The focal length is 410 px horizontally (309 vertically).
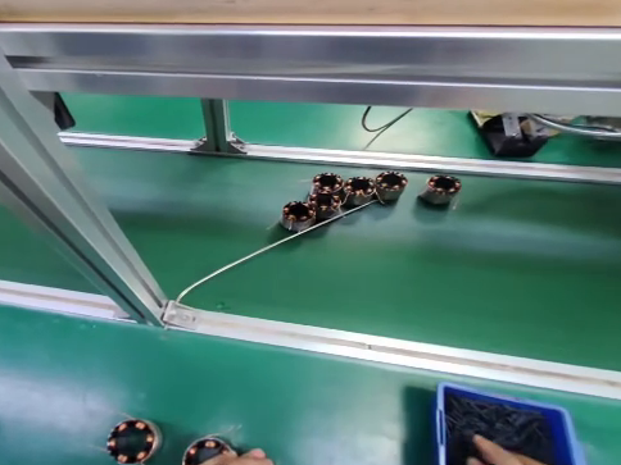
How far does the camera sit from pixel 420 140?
2.820ft

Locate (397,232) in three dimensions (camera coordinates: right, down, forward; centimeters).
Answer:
(13.1, -0.4, 70.7)

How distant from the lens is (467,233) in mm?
724

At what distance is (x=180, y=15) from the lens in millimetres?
139

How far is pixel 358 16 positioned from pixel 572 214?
736mm

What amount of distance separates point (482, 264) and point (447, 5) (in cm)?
62.1

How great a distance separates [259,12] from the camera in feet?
0.45

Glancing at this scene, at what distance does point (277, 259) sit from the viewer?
63.0 cm

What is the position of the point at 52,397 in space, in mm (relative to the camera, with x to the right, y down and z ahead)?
(-317, 275, 465)

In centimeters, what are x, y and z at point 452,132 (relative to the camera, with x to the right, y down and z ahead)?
(26.5, -26.1, 85.8)

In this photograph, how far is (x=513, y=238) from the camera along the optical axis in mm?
729

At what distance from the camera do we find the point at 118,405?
18.58 inches

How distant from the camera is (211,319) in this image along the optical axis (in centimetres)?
55.1

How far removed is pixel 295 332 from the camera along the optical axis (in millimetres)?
560

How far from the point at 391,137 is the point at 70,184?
735 millimetres
